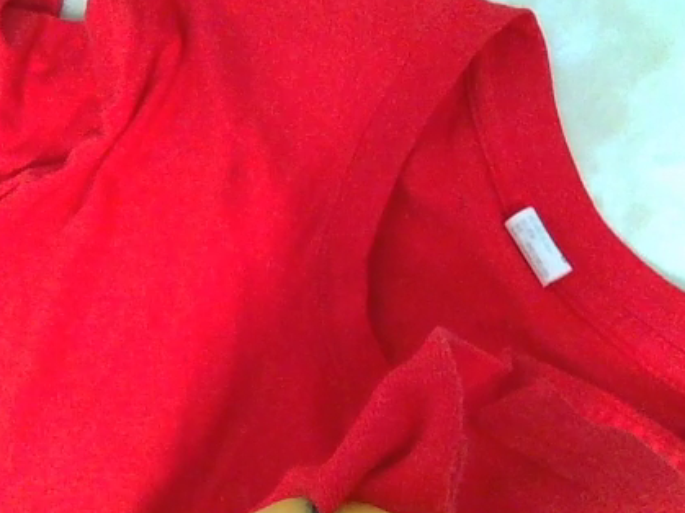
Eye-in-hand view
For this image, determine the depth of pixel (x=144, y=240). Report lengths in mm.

Roughly 269 millimetres.

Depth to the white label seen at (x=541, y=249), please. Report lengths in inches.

Its depth is about 8.5 inches.

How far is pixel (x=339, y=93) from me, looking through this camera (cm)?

Approximately 25.0 centimetres.

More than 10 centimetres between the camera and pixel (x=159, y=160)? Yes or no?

yes

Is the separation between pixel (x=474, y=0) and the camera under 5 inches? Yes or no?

no

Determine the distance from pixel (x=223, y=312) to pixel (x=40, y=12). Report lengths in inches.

Roughly 7.0 inches in a straight line.

